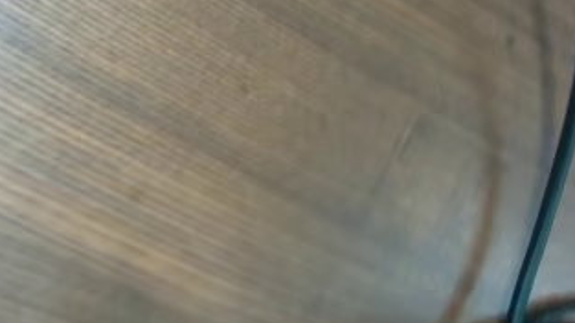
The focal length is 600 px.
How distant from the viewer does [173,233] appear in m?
0.200

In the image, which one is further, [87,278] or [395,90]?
[395,90]

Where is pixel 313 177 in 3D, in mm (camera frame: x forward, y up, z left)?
(214, -5, -9)

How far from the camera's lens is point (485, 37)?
0.230 meters

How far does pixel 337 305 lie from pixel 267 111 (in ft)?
0.250

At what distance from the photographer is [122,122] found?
0.191 metres

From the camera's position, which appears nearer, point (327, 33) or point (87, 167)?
point (87, 167)

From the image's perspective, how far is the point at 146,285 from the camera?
7.82 inches

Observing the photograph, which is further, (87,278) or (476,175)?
(476,175)

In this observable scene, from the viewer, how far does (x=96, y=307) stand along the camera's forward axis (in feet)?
0.636

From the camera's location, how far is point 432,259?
23.2cm

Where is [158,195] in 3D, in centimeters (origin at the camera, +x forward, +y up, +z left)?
(19.7, -1.1, 4.3)

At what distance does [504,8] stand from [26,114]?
17.7 cm

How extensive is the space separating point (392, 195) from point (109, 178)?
10.2cm

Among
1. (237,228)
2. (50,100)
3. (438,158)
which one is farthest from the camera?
(438,158)

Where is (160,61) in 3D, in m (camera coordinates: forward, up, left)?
(0.193, 0.033, 0.042)

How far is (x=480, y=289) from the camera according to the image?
0.788 ft

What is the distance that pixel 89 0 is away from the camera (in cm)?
18.4

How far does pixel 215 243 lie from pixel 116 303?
0.038 m

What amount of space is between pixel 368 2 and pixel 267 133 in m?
0.060

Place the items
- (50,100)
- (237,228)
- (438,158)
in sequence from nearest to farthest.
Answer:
1. (50,100)
2. (237,228)
3. (438,158)

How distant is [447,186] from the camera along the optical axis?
0.758 ft

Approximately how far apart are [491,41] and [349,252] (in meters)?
0.097
